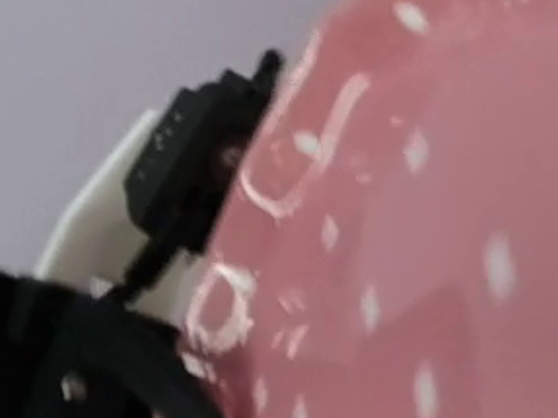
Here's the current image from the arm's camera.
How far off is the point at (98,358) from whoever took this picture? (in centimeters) Its depth is about 26.6 centimeters.
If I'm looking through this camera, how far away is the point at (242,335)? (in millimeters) Close to 260 millimeters.
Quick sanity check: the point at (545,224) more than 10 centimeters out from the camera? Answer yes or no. Yes.
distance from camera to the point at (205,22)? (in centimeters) The camera is 77.4 centimeters from the point at (205,22).
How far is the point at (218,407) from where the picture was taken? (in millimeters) It's roughly 250 millimeters from the lens.
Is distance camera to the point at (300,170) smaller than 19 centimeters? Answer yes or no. No.
